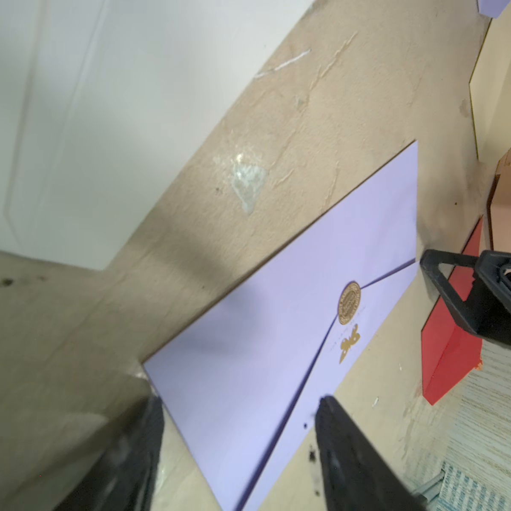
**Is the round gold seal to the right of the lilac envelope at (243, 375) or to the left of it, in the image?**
right

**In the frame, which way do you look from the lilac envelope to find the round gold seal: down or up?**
up

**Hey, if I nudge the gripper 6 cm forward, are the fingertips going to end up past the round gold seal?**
no

